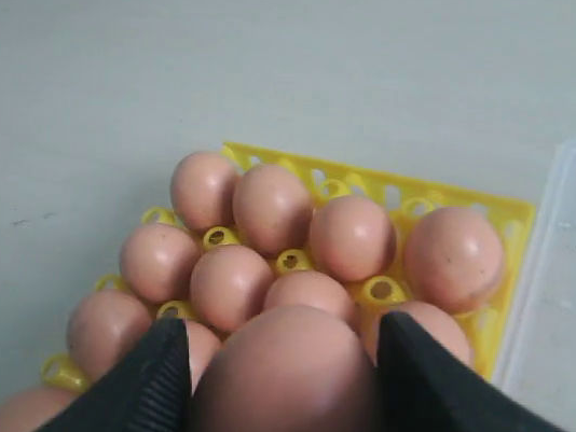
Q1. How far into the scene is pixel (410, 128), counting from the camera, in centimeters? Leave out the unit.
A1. 34.2

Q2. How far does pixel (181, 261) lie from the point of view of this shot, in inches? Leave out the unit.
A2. 10.5

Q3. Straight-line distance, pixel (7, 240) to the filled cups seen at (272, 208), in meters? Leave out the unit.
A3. 0.229

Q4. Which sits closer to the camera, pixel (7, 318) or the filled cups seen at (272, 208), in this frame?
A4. filled cups seen at (272, 208)

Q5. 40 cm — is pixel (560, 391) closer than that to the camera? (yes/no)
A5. yes

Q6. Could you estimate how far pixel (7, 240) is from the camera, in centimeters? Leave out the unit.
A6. 37.8

